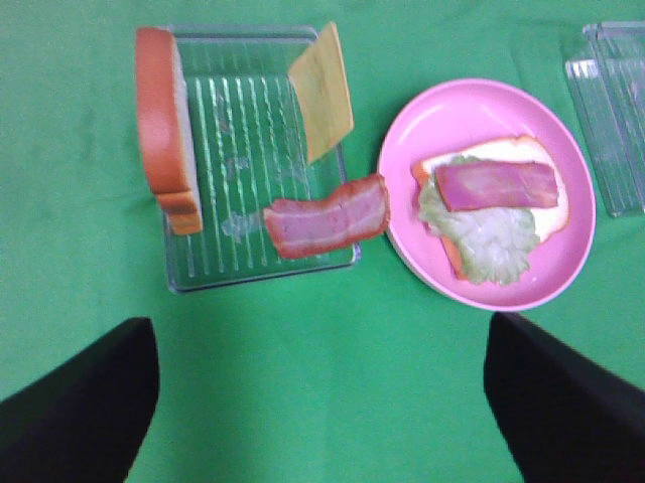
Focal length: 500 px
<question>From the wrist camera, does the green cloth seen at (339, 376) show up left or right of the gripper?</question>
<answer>Looks like right.</answer>
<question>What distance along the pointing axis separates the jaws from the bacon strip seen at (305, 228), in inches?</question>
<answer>Something like 10.1 in.</answer>
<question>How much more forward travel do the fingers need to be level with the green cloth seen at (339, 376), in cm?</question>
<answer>About 21.5 cm along the axis.</answer>
